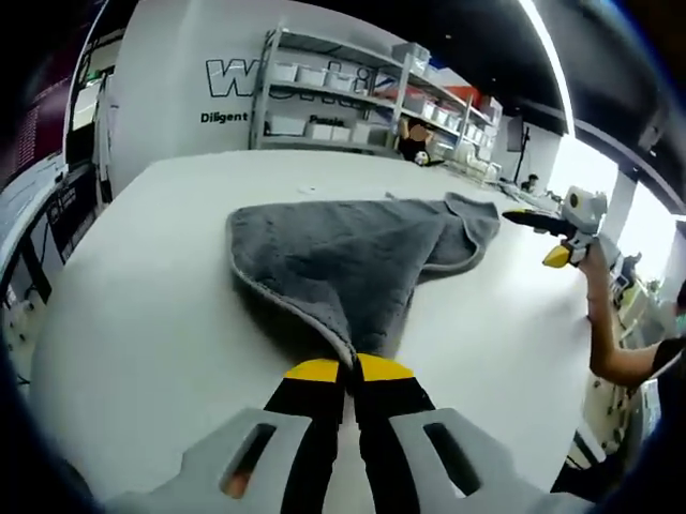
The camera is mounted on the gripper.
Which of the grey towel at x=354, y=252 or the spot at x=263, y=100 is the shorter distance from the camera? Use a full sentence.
Depth-wise, of the grey towel at x=354, y=252 and the spot at x=263, y=100, the nearer is the grey towel at x=354, y=252.
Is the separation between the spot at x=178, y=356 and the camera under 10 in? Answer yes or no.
Yes
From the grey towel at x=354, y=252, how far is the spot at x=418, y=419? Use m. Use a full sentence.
Taking depth into account, the grey towel at x=354, y=252 and the spot at x=418, y=419 are 0.184 m apart.
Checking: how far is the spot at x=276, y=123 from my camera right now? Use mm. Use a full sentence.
From where the picture was taken, the spot at x=276, y=123 is about 1933 mm away.
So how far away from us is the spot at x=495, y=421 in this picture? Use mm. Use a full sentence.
The z-distance from the camera to the spot at x=495, y=421 is 112 mm.
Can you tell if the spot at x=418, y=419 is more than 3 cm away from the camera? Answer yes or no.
Yes
